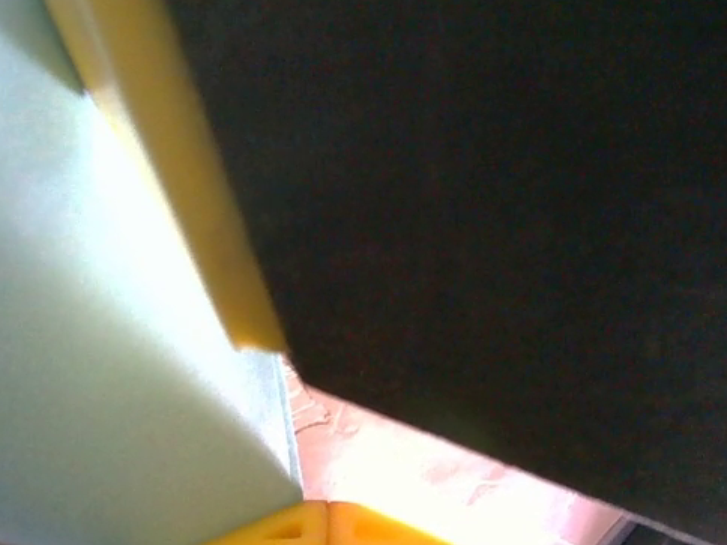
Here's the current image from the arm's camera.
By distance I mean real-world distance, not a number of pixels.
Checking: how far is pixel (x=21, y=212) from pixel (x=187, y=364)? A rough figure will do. About 26 mm
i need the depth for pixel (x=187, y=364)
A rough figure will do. About 72 mm
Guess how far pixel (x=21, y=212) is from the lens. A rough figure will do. About 57 mm
